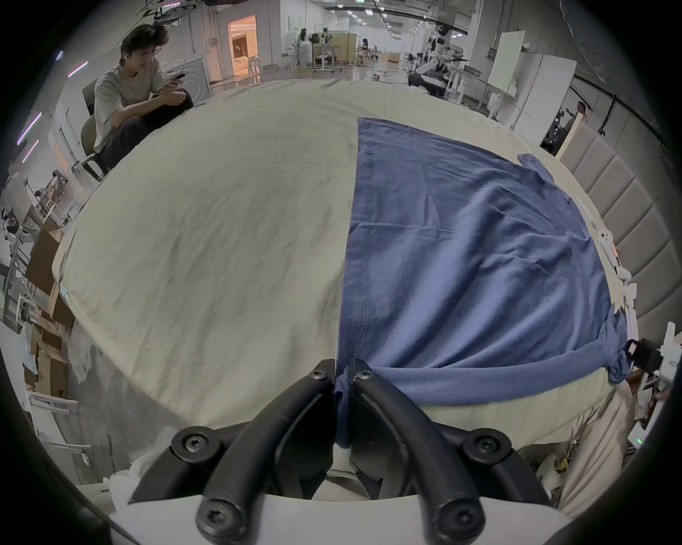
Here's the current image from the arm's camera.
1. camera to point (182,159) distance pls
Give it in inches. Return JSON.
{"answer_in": 11}
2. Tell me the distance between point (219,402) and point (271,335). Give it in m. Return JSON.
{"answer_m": 0.07}
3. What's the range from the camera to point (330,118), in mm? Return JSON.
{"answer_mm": 334}
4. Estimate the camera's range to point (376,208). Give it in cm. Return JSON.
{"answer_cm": 20}
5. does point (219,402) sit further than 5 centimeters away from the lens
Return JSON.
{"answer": true}
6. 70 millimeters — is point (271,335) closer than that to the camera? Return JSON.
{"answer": false}
